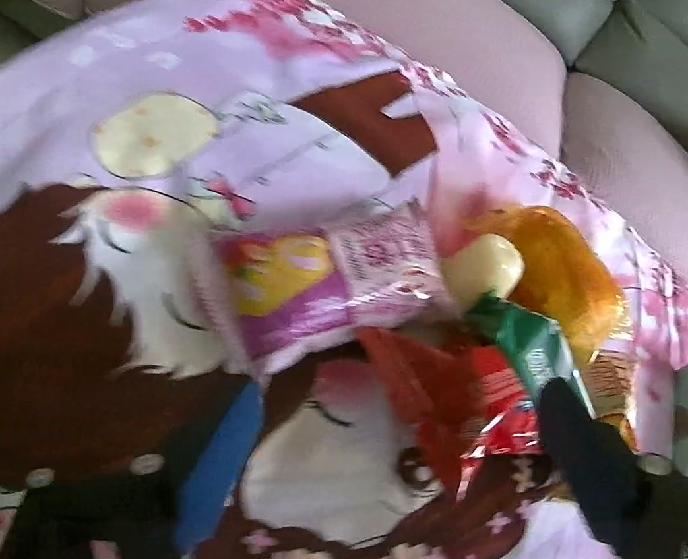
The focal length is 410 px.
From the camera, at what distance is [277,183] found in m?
0.188

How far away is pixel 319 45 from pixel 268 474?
0.285 meters

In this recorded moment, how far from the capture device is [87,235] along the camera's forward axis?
0.146 meters

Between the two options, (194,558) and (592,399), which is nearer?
(194,558)

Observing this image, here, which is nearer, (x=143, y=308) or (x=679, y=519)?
(x=679, y=519)

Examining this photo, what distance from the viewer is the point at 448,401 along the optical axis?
0.127m

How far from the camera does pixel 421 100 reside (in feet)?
0.919

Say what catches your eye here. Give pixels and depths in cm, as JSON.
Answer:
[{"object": "red packet", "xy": [450, 394], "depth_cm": 12.7}]

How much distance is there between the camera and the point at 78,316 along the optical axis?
0.132 m

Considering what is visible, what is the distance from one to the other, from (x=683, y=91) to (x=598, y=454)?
98.1cm

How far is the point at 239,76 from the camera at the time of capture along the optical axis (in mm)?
221

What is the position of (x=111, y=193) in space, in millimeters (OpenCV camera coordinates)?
(-106, -37, 158)

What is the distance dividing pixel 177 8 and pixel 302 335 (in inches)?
10.89

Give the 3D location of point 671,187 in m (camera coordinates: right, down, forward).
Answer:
(0.469, -0.135, 0.434)

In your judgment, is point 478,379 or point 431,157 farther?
point 431,157

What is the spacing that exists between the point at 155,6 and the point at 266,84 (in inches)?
5.44

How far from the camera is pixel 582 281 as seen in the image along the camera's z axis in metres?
0.182

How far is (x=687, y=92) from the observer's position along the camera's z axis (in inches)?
23.26
